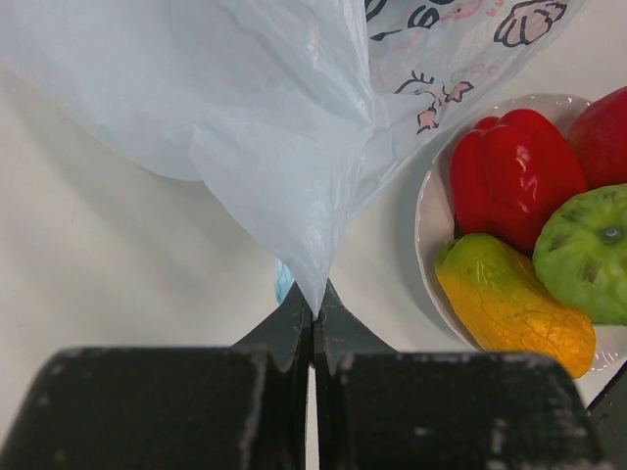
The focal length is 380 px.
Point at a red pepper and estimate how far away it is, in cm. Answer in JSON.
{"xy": [516, 170], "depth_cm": 22.8}
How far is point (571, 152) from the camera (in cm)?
24.0
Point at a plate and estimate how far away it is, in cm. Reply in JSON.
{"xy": [560, 108], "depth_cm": 29.2}
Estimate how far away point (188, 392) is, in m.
0.033
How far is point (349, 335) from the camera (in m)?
0.088
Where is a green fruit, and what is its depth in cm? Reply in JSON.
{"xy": [580, 255], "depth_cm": 18.8}
